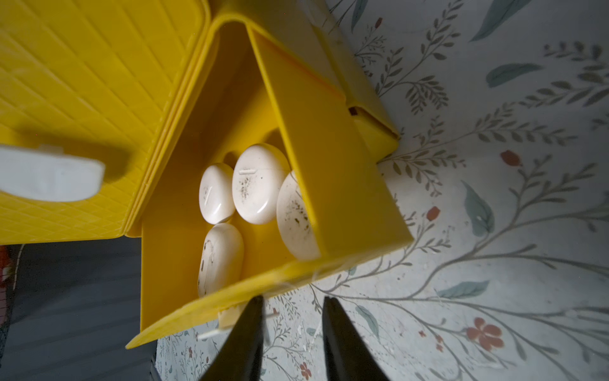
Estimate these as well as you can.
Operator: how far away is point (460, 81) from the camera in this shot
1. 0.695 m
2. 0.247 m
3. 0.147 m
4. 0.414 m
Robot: 3.
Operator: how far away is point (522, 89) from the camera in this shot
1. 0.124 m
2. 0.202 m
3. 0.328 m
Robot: 1.
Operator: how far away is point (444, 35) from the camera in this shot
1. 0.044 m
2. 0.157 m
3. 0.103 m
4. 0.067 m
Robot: 2.
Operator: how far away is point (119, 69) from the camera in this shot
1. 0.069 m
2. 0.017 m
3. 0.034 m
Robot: 1.
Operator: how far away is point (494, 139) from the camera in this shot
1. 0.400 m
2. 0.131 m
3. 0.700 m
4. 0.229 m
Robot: 2.
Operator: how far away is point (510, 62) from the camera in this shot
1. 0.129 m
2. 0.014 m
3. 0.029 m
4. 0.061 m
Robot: 1.
